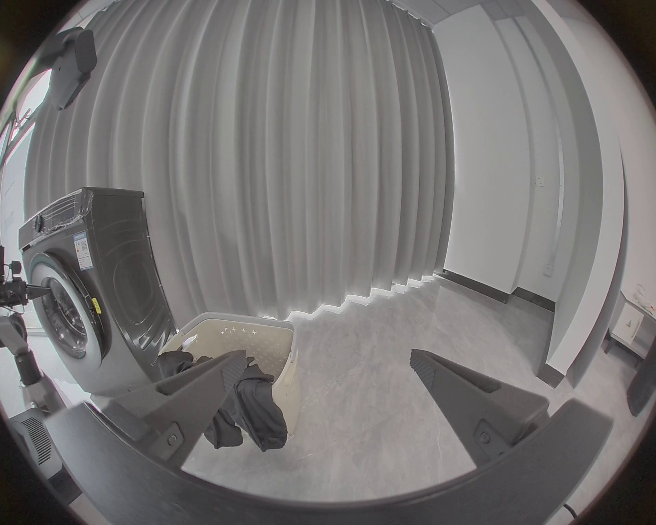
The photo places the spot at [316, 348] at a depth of eight hundred sixty-seven millimetres.
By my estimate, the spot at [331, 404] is five hundred sixty-six millimetres from the camera.
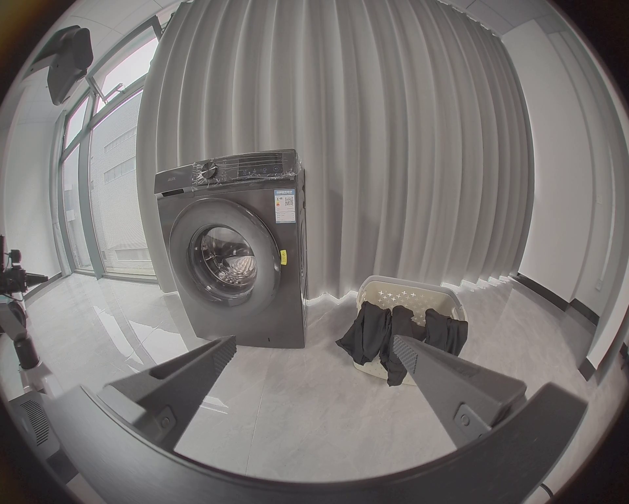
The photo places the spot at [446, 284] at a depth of one thousand one hundred ninety-three millimetres.
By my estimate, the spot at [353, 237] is one thousand seventy-one millimetres from the camera.
